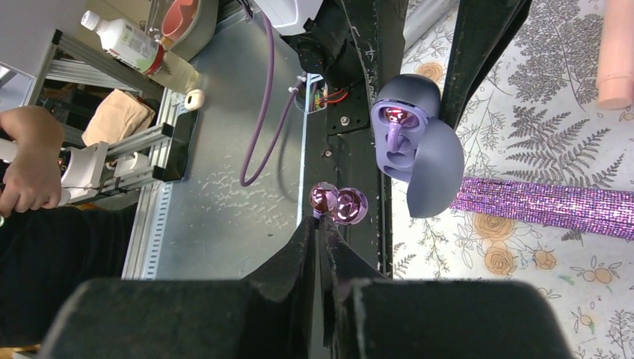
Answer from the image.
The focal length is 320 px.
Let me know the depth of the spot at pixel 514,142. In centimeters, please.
The spot at pixel 514,142 sits about 35.9 cm away.
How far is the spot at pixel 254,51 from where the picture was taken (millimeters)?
Maybe 671 mm.
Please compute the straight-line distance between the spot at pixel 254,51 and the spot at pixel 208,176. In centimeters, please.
Roughly 27.6 cm.
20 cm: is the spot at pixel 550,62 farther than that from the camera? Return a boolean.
true
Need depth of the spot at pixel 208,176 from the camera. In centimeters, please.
That's 62.9 cm.
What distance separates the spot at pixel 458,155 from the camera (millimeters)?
About 128 mm from the camera.
